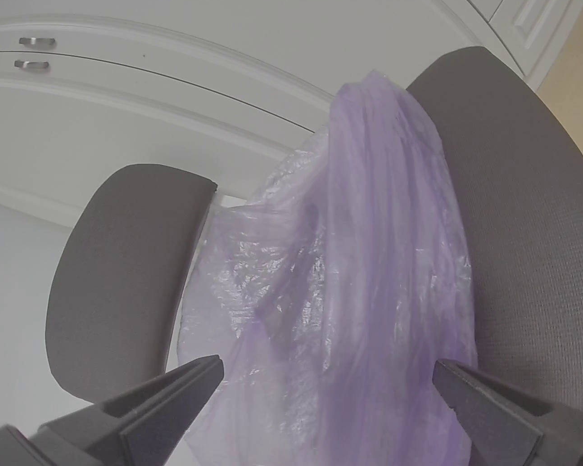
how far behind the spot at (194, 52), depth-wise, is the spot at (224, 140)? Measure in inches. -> 3.8
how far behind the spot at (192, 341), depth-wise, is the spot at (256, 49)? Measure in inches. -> 4.9
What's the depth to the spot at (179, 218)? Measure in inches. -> 14.3
